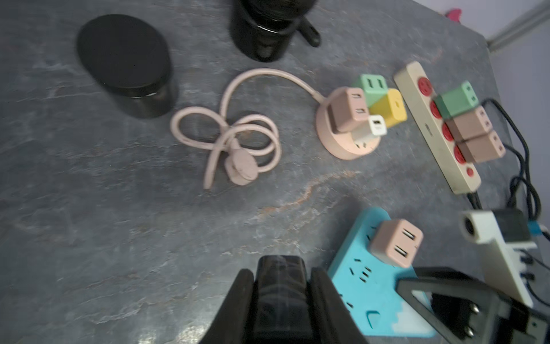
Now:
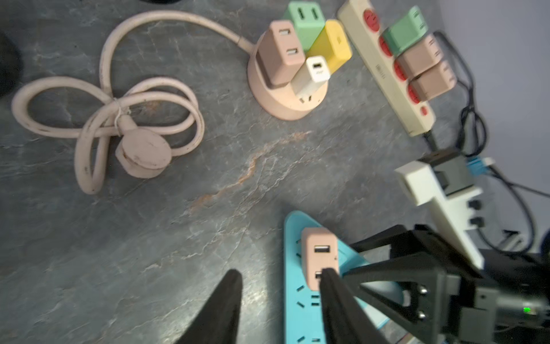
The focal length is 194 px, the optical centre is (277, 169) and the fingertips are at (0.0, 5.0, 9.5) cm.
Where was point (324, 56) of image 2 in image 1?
[383, 115]
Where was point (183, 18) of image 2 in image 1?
[278, 74]
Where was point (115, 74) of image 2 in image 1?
[228, 107]
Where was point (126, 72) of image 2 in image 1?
[234, 107]
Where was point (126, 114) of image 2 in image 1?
[235, 137]
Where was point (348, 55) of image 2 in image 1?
[404, 118]
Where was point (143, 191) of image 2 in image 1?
[231, 194]
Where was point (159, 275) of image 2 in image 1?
[230, 261]
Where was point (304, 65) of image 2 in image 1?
[366, 121]
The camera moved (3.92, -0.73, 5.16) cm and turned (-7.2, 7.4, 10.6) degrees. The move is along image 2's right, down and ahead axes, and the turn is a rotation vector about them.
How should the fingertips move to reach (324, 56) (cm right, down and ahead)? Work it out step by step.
Same point in image 1: (383, 115)
Lens distortion: small
Corrected for the turn = (383, 115) rotated by (7.2, -7.4, -10.6) degrees = (343, 75)
Shift in x = 343 − 324 = 19 px
Pixels from centre = 343 − 277 = 66 px
Depth = (focal length × move right − pixels from centre × move ahead) ÷ shift = (194 × 3.92 − 66 × 5.16) ÷ 19 = (760.48 − 340.56) ÷ 19 = 419.92 ÷ 19 = 22.1 cm
Right of the camera ≈ 5.4 cm
Down from the camera ≈ -12.2 cm
From the fingertips = (right, down, depth) − fingertips = (5.4, -12.2, 22.1) − (0.0, 5.0, 9.5) = (5.4, -17.2, 12.6) cm
If I closed now, would that point be between the fingertips? no
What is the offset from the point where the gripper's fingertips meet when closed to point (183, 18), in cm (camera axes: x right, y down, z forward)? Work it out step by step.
Same point in image 1: (278, 74)
Lens distortion: small
Corrected for the turn = (278, 74) rotated by (7.2, -7.4, -10.6) degrees = (231, 44)
Shift in x = 231 − 183 = 48 px
Pixels from centre = 231 − 277 = -46 px
Depth = (focal length × move right − pixels from centre × move ahead) ÷ shift = (194 × 3.92 − (-46) × 5.16) ÷ 48 = (760.48 − (-237.36)) ÷ 48 = 997.84 ÷ 48 = 20.8 cm
Right of the camera ≈ -10.1 cm
Down from the camera ≈ -15.2 cm
From the fingertips = (right, down, depth) − fingertips = (-10.1, -15.2, 20.8) − (0.0, 5.0, 9.5) = (-10.1, -20.2, 11.3) cm
If I closed now, would that point be between the fingertips? no
